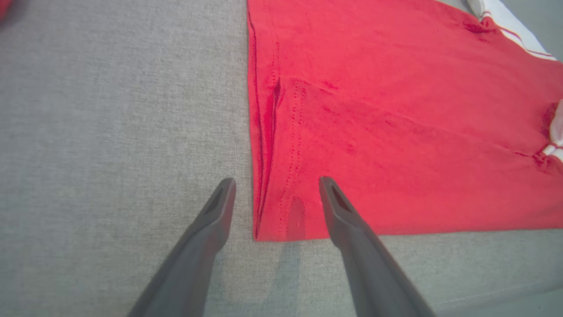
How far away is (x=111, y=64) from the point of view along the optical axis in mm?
129

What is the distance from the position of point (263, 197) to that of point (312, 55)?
11.4 cm

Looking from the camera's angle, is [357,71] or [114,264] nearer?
[114,264]

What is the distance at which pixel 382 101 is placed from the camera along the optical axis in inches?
6.69

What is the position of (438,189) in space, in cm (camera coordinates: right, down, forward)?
(12.7, 1.6, 17.0)

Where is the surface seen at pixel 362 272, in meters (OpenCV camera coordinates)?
(0.025, 0.031, 0.065)

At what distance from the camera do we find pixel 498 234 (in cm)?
18.7

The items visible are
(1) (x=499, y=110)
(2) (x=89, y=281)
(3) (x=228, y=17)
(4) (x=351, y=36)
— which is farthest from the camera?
(1) (x=499, y=110)

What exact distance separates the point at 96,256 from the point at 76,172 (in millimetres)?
46

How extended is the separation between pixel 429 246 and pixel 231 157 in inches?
6.49

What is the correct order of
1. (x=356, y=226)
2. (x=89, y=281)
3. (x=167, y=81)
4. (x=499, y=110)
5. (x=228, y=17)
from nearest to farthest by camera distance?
1. (x=356, y=226)
2. (x=89, y=281)
3. (x=167, y=81)
4. (x=228, y=17)
5. (x=499, y=110)

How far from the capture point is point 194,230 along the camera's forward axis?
0.075 m

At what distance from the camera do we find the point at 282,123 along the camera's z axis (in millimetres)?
139

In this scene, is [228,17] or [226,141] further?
[228,17]

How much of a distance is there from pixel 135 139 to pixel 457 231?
24.7 cm

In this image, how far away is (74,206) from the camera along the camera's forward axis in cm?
11.1

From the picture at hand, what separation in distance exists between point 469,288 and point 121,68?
1.013 ft

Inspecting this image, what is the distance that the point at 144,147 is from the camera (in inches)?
4.86

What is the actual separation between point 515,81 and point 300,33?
0.257m

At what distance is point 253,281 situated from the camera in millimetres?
131

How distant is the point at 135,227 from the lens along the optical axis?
4.60 inches

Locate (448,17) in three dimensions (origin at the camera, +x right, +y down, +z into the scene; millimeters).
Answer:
(181, -165, 221)

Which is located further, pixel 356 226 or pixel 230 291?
pixel 230 291
